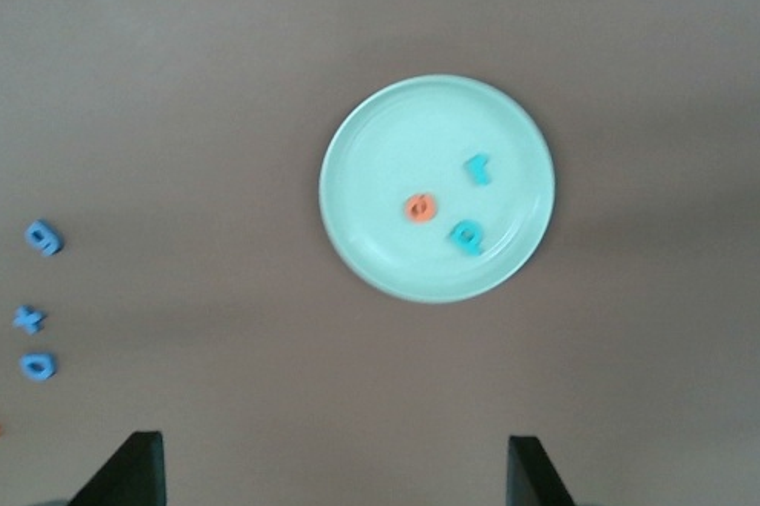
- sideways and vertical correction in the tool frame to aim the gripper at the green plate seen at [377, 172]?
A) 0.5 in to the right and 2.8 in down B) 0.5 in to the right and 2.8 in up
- B) 0.5 in to the right and 2.8 in up
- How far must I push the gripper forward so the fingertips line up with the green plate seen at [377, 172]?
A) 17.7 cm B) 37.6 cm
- B) 37.6 cm
